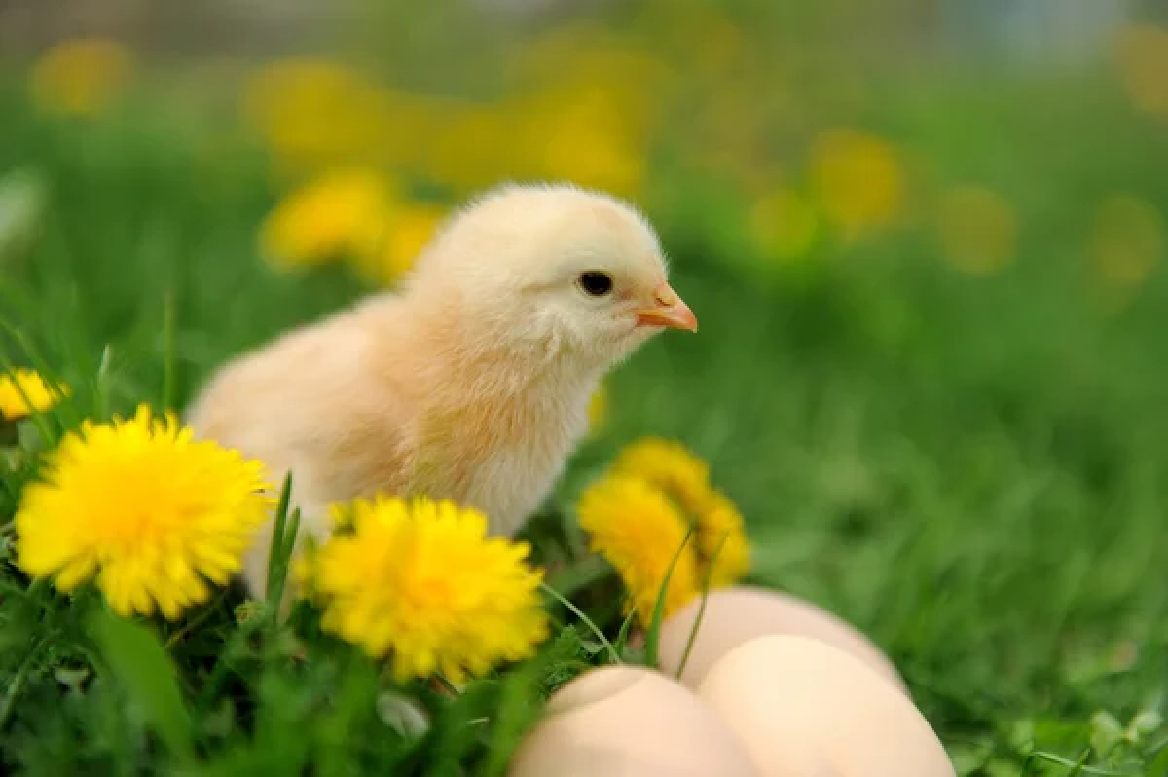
**Question:** 0.11m of clearance, enough for the yellow chick near (452,363)?
**Answer:** yes

**Question:** What's the yellow dandelion near (141,515)'s width (meters)? Number only.
**Answer:** 0.038

**Question:** Which is nearer to us in this shot, the yellow dandelion near (141,515) or the egg near (752,624)?
**Answer:** yellow dandelion

**Question:** I'm about to grab the grass blade near (145,678). How wide is it (meters)? Number only.
**Answer:** 0.008

**Question:** I'd like the distance from the camera to the grass blade near (145,678). Measure in meters. Number only.
**Answer:** 0.261

